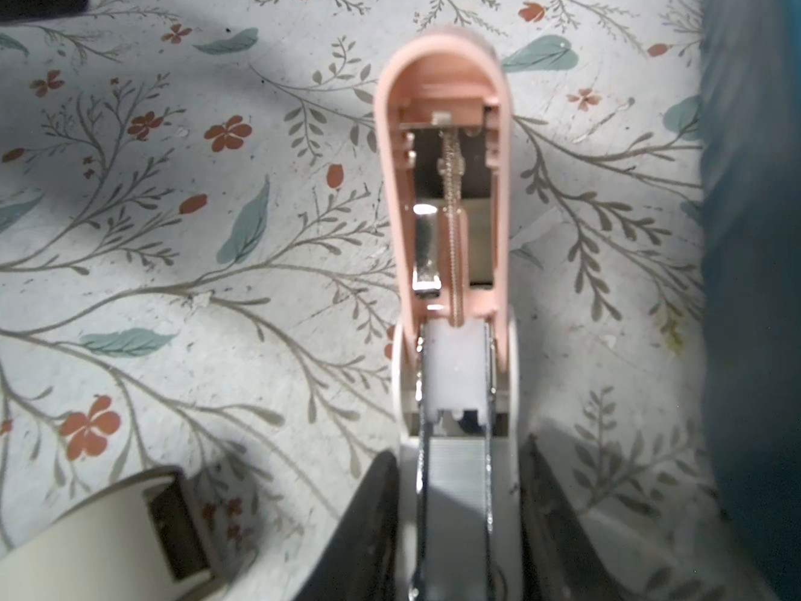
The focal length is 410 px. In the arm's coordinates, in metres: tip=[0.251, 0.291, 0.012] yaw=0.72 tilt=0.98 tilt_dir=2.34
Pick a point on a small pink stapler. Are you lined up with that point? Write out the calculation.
Small pink stapler: at (444, 96)
Going straight down, the gripper lands at: (456, 475)
Offset right in the picture ~ 0.003 m
Offset up in the picture ~ 0.051 m
Picture right, in the arm's axes = (cos(yaw), sin(yaw)) = (cos(0.72), sin(0.72)) = (0.752, 0.659)
Picture up, in the arm's axes = (-sin(yaw), cos(yaw)) = (-0.659, 0.752)
Move = offset right * picture right + offset up * picture up = 0.003 * (0.752, 0.659) + 0.051 * (-0.659, 0.752) = (-0.031, 0.040) m
Target = tip + move = (0.251, 0.291) + (-0.031, 0.040) = (0.220, 0.331) m
Distance to move = sqrt((-0.031)**2 + 0.040**2) = 0.051 m
Lined up (within 0.02 m)? 0.051 >= 0.02, so no
